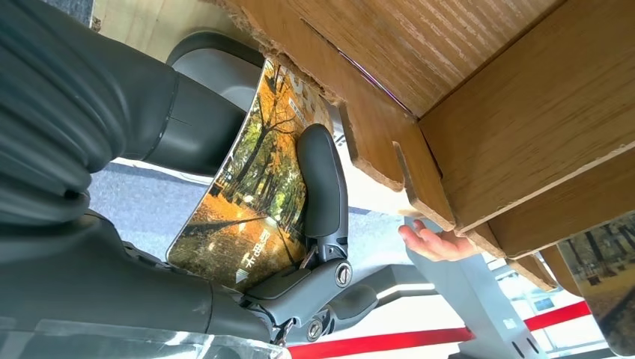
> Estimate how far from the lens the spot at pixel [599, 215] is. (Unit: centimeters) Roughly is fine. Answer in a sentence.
From where the picture was taken, the spot at pixel [599, 215] is about 9 centimeters away.
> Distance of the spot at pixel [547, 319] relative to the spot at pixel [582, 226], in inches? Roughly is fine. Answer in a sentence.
The distance of the spot at pixel [582, 226] from the spot at pixel [547, 319] is about 52 inches.
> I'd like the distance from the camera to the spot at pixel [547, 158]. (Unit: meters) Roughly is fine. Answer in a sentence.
The z-distance from the camera to the spot at pixel [547, 158] is 0.09 meters.
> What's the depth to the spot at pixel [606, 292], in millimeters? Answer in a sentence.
From the lens, the spot at pixel [606, 292] is about 86 millimeters away.
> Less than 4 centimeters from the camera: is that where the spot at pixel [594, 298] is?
No
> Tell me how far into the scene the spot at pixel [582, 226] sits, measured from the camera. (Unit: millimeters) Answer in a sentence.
In camera coordinates, the spot at pixel [582, 226] has a depth of 96 millimeters.
